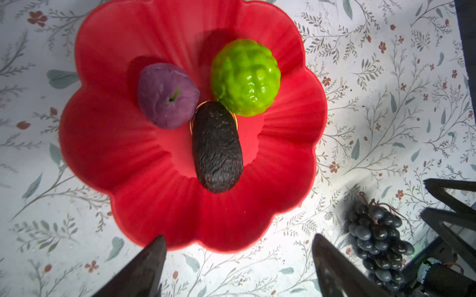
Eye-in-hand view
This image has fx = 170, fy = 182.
Input: Which has the lower depth value, the petalled red plastic bowl or the bumpy lime-green fruit? Reply in plain English.
Output: the bumpy lime-green fruit
Input: How wide is the bumpy lime-green fruit, so I know how far to open the claw? A rough figure will do. Reply in plain English.
Output: Roughly 7 centimetres.
Input: What's the distance from my viewpoint to the purple ball? A rough figure will do. Reply in plain English.
Output: Around 14 centimetres.
